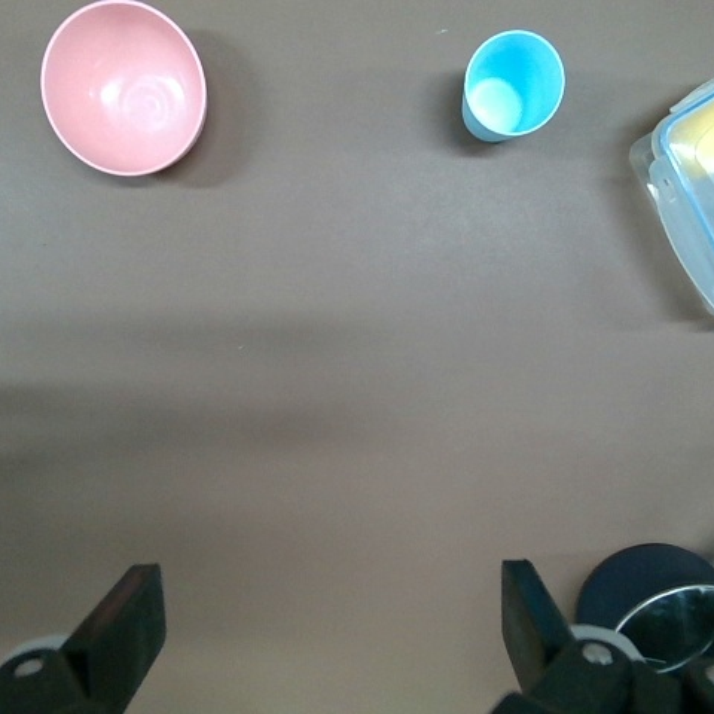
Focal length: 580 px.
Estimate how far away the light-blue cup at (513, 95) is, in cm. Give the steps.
Actual size ≈ 9.1 cm
Edge pixels: (513, 30), (513, 137)
Apparent size = 137 − 30 = 107 px
Depth = focal length × actual size / apparent size = 580 × 9.1 / 107 = 49.3 cm
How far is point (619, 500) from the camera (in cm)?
58.3
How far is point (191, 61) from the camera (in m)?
0.474
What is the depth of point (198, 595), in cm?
60.4
